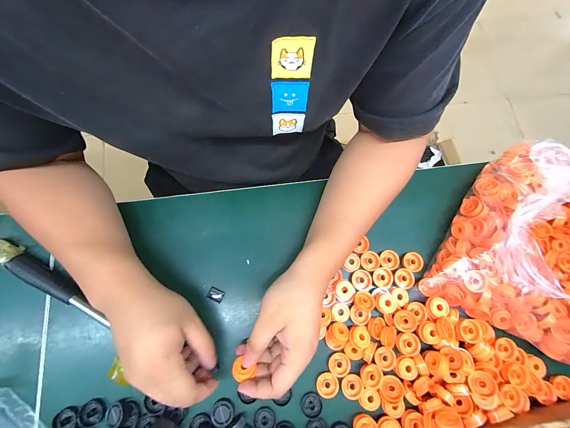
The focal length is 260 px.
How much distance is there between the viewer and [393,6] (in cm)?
18.2

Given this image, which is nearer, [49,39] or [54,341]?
[49,39]

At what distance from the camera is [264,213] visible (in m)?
0.37

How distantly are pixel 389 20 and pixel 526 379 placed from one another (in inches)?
15.88

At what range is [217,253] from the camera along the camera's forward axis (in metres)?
0.35

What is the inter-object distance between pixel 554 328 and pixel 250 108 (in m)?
0.42

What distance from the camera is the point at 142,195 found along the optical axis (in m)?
0.56

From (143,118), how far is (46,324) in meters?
0.28

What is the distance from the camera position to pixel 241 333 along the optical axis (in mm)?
327

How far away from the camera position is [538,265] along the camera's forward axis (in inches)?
11.77

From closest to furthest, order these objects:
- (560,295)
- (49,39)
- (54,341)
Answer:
(49,39) < (560,295) < (54,341)

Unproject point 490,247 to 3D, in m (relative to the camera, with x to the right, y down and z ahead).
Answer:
(0.251, 0.041, 0.320)

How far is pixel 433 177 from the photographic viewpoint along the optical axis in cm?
39.2

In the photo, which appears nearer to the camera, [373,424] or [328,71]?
[328,71]

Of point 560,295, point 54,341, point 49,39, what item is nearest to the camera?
point 49,39

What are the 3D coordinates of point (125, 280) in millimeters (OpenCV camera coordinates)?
(-160, 66, 262)

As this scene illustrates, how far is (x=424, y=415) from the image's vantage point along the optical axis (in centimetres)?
29.4

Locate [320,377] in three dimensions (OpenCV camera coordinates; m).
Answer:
(0.042, 0.194, 0.313)

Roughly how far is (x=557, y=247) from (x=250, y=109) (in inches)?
16.46

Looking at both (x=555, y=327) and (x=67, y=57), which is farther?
(x=555, y=327)

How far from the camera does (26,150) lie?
263mm

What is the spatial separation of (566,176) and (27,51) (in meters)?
0.56

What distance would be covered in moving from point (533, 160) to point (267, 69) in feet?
1.21
